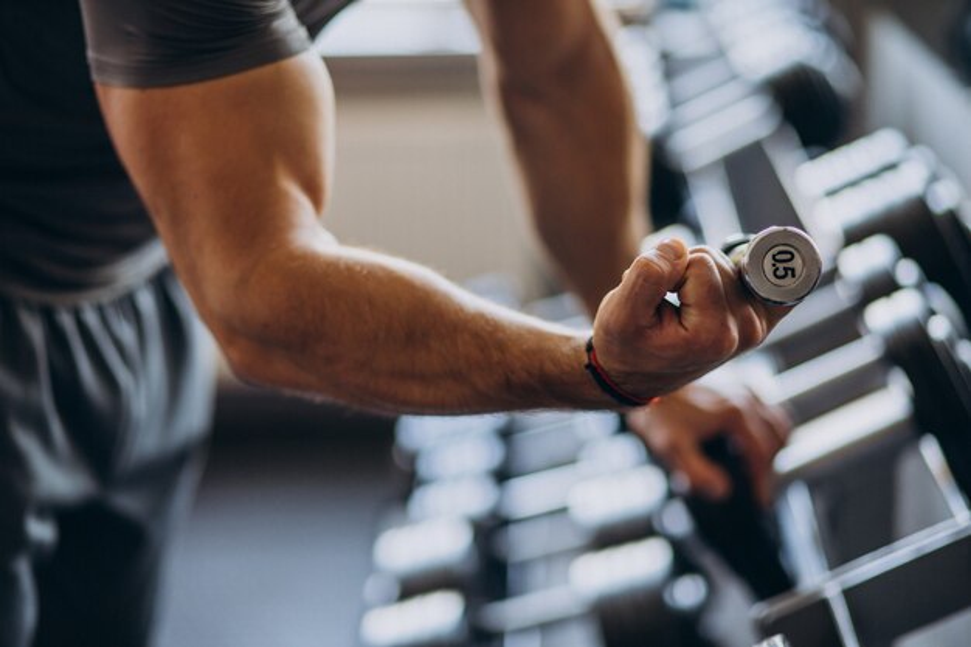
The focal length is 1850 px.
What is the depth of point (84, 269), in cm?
179.2
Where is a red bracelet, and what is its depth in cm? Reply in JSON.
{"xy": [610, 382], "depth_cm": 123.5}
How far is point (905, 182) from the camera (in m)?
1.707
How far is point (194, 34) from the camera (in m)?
1.311
